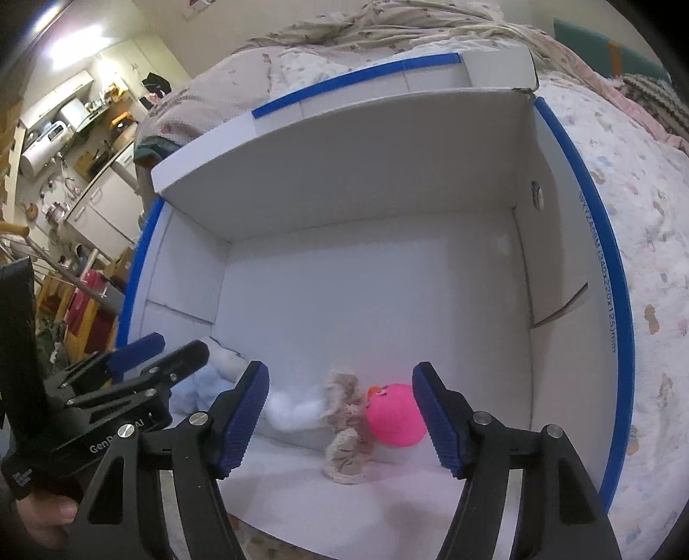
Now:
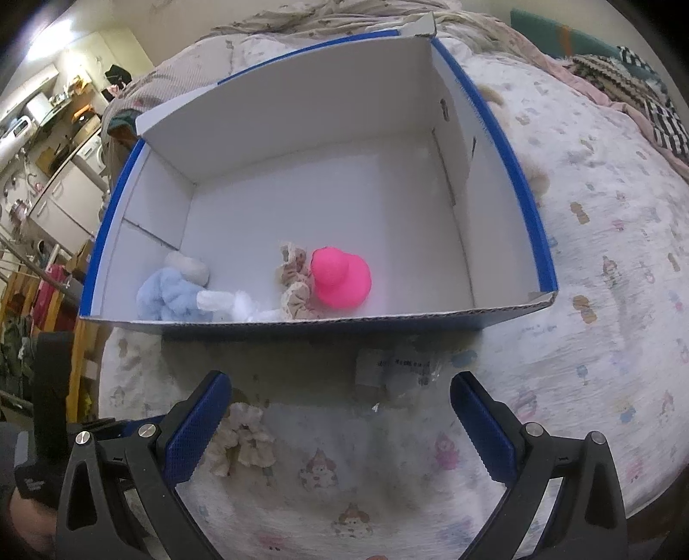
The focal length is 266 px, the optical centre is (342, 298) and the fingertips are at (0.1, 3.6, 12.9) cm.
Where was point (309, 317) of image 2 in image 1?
[355, 471]
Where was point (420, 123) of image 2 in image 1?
[499, 197]
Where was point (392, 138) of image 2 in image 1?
[463, 214]
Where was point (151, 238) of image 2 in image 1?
[181, 317]
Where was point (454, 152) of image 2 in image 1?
[544, 261]
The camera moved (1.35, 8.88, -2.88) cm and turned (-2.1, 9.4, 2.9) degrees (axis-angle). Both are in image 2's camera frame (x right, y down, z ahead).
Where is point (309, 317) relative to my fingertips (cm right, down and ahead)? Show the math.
Match in image 1: (355, 471)
Lens distortion: too large to triangulate
Estimated depth ≈ 17.2 cm
Right of the camera = (x - centre x) × depth / focal length = (309 - 342) × 17.2 / 266 = -2.1 cm
Down from the camera = (y - centre y) × depth / focal length = (317 - 298) × 17.2 / 266 = 1.2 cm
From the fingertips = (right, down, depth) - fingertips = (-2.1, 1.2, 17.2) - (0.1, 3.6, 12.9) = (-2.2, -2.4, 4.3) cm
If I closed now, would that point be between the fingertips? no
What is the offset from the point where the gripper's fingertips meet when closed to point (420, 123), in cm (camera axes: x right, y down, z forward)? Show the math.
Match in image 1: (499, 197)
Lens distortion: too large to triangulate
Estimated depth ≈ 22.7 cm
Right of the camera ≈ 8.2 cm
Down from the camera ≈ -18.5 cm
From the fingertips = (right, down, depth) - fingertips = (8.2, -18.5, 22.7) - (0.1, 3.6, 12.9) = (8.1, -22.1, 9.8) cm
If I closed now, would that point be between the fingertips? no
